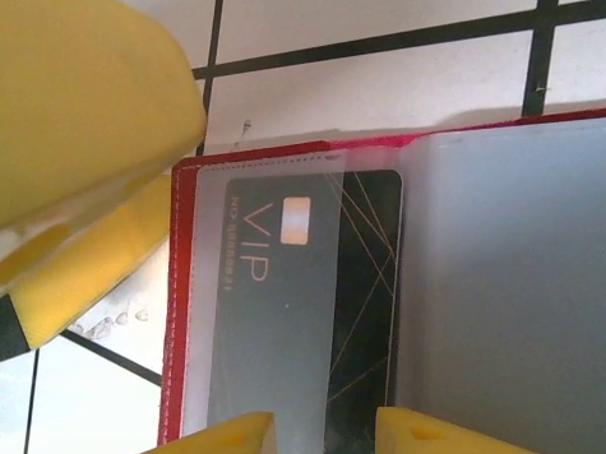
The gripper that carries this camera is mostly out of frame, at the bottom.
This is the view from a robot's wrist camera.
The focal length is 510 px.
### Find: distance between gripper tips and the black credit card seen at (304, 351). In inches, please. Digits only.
1.0

